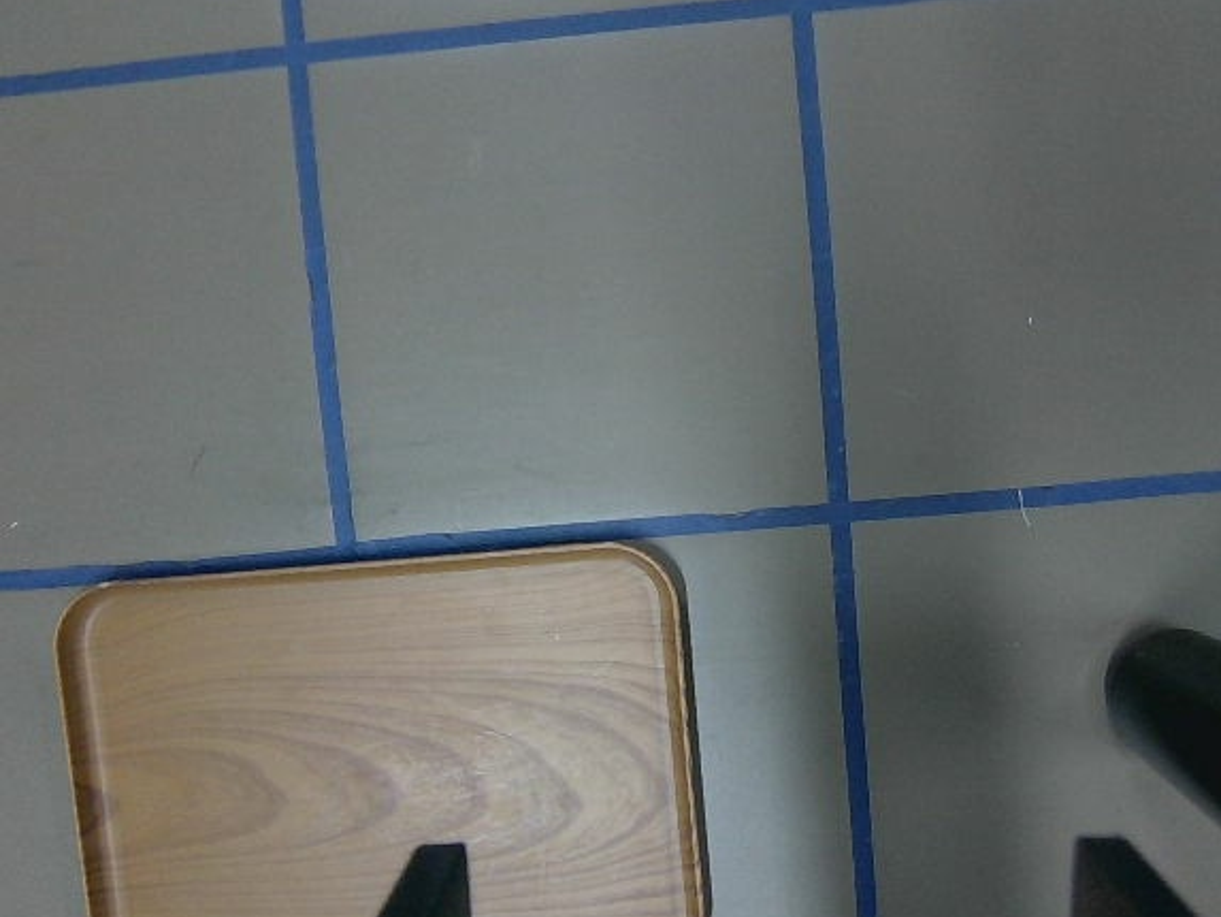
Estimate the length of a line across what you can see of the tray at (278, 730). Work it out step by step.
Actual span ~ 31.4 cm
Edges: (77, 809), (693, 762)
Span in pixels = sqrt((693 - 77)**2 + (809 - 762)**2) = 618 px
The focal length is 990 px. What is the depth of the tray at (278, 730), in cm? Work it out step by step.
Distance = focal length * actual span / span in pixels = 990 * 31.4 / 618 = 50.3 cm
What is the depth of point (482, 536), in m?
0.487
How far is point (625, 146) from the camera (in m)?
0.473
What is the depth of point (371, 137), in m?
0.477
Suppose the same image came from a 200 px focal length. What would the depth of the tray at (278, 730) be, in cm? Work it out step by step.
Distance = focal length * actual span / span in pixels = 200 * 31.4 / 618 = 10.2 cm
